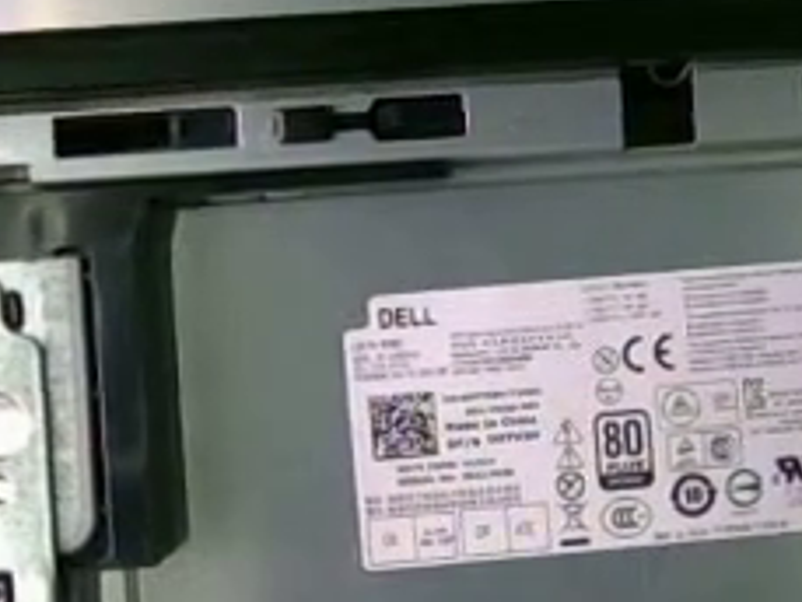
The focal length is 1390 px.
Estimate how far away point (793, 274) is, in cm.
21.8
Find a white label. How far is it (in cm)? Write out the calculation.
Pixel: (586, 414)
Edge pixels: (585, 282), (608, 547)
Span in the image = √((608 - 585)² + (547 - 282)²) = 266 px
Physical span ≈ 4.2 cm
Distance = focal length × physical span / span in the image = 1390 × 4.2 / 266 = 21.9 cm
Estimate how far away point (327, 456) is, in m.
0.215
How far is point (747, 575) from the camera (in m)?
0.219
